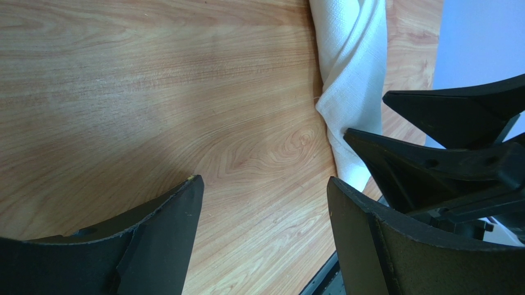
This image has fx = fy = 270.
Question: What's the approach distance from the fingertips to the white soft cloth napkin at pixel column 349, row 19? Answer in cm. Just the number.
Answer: 11.8

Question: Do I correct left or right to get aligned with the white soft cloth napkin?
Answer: right

